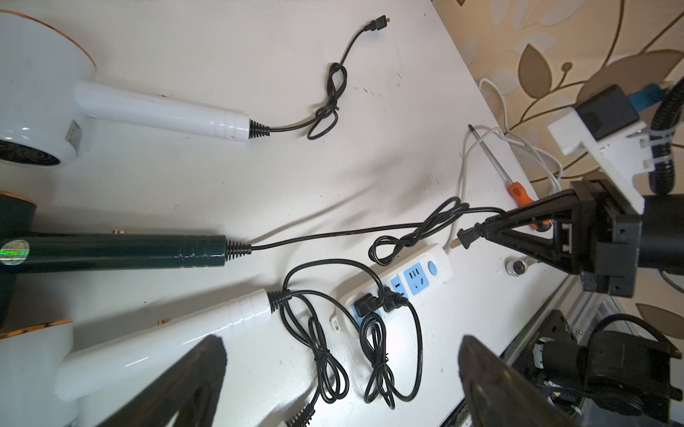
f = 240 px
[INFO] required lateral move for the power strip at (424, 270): Right.
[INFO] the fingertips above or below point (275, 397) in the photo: Above.
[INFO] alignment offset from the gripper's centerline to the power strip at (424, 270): Right by 12.2 cm, down by 13.9 cm.
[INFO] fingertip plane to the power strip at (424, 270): 21.2 cm.
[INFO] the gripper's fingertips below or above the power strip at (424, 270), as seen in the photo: Below.
